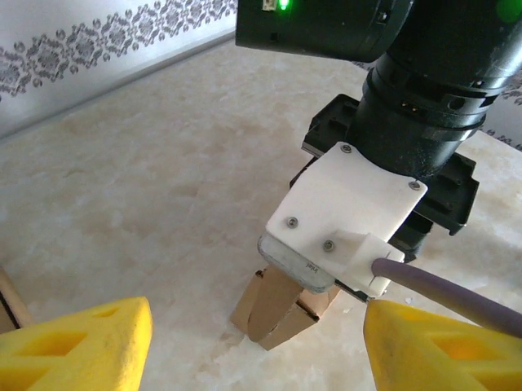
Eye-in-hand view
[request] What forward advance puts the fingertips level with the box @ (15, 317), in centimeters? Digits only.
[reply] 16.8
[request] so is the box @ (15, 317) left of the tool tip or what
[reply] Yes.
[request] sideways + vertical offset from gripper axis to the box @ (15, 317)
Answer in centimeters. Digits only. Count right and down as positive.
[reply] -24.9, 18.1
